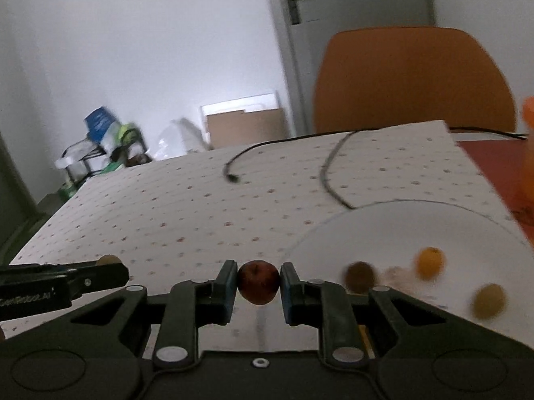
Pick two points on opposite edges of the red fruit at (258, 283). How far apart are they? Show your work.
Actual span ≈ 2.0 cm
Endpoints: (258, 260), (258, 305)
Span in the image = 305 - 260 = 45 px
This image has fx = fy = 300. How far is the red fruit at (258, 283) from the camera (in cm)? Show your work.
Distance = focal length · actual span / span in the image = 300 · 2.0 / 45 = 13.3 cm
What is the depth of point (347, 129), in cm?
58.3
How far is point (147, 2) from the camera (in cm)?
136.0
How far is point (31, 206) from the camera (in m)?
2.14
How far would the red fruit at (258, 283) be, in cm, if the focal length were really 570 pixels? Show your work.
Distance = focal length · actual span / span in the image = 570 · 2.0 / 45 = 25.3 cm
